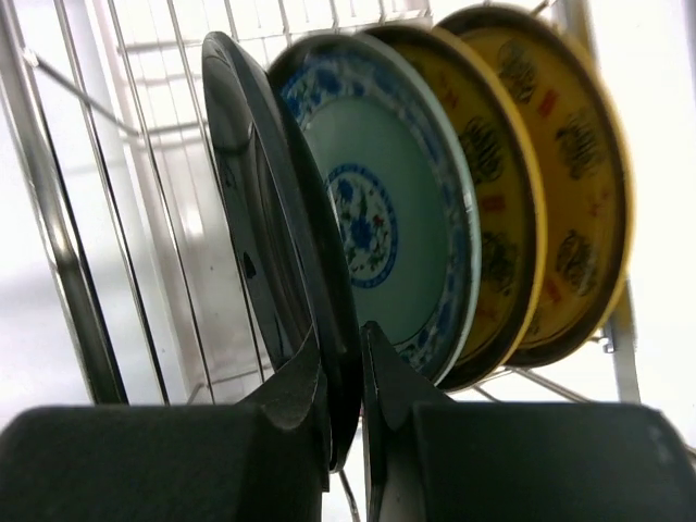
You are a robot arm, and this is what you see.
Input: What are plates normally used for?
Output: Plates are normally used for serving food.
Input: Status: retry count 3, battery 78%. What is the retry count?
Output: The retry count is 3.
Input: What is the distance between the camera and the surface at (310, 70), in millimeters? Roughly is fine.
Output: Somewhere near 166 mm.
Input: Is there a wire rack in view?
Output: Yes, there is a metal wire rack in view.
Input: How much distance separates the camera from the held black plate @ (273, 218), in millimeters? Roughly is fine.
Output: Around 197 mm.
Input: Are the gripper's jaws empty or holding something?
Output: The jaws are holding the edge of a dark plate.
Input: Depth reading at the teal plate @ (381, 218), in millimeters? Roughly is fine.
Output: Estimated at 170 mm.
